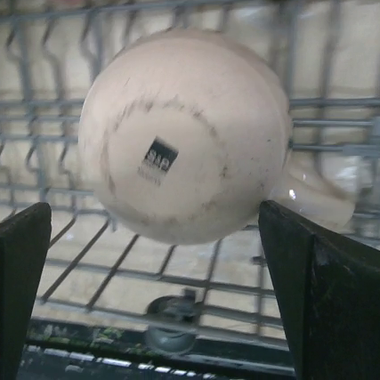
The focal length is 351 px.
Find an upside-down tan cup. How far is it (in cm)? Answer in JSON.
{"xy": [186, 135], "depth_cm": 12.7}
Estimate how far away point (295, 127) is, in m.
0.212
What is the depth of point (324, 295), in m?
0.091
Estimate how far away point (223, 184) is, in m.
0.130
